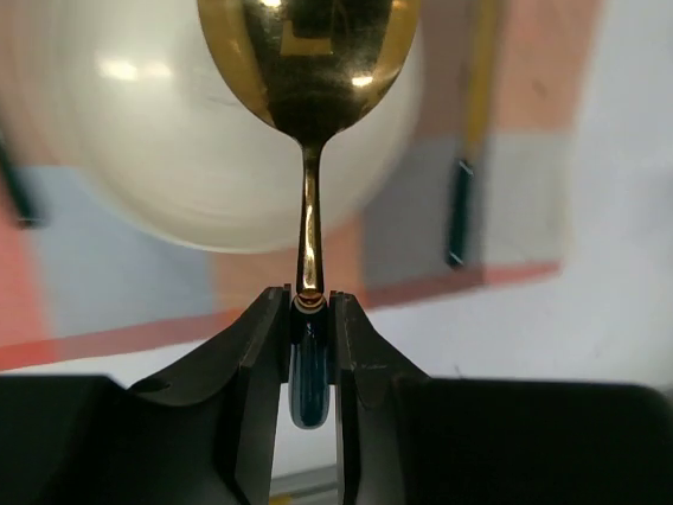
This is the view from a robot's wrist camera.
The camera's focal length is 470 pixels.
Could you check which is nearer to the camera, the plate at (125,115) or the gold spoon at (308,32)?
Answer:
The gold spoon.
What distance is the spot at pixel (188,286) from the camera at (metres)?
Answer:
Approx. 0.300 m.
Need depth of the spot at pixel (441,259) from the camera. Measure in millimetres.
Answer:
Approx. 347 mm.
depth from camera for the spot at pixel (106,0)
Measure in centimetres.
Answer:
Approx. 23.0 cm.
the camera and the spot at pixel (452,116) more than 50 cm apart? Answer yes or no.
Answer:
No.
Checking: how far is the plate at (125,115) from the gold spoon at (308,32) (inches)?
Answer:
Approx. 7.0 in.
